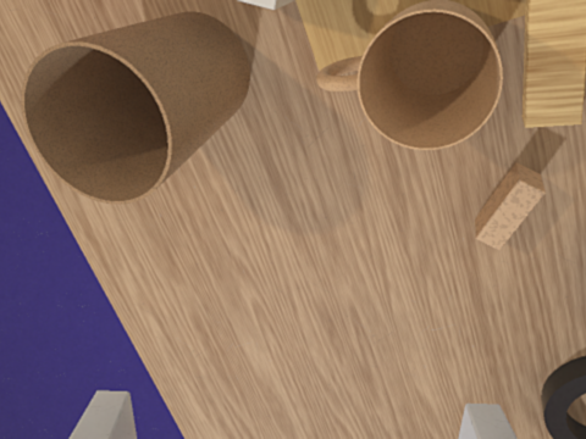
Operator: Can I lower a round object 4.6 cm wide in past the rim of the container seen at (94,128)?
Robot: Yes.
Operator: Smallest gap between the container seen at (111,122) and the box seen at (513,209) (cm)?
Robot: 21.7 cm.
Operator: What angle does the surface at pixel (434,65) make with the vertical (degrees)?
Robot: 90°.
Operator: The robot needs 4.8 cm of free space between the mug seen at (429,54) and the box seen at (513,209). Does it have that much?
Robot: Yes.
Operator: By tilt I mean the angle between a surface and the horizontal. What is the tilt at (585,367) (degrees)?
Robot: 90°.
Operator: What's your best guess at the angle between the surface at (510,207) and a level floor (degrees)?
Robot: 0°.
